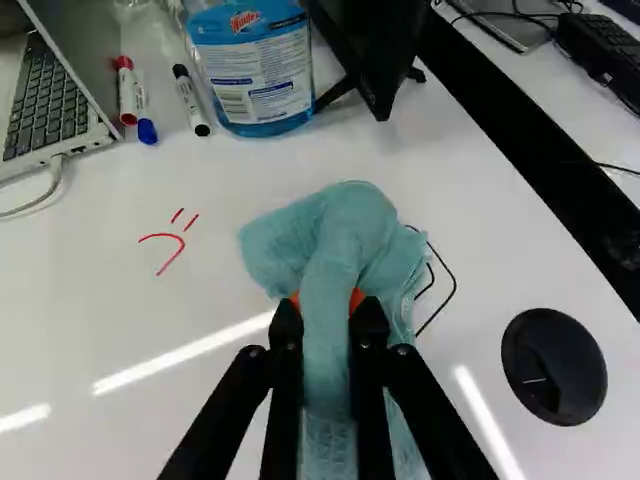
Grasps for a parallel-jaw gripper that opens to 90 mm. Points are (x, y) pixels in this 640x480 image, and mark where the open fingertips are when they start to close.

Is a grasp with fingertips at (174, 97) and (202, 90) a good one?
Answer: Yes

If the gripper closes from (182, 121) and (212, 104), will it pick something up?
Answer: Yes

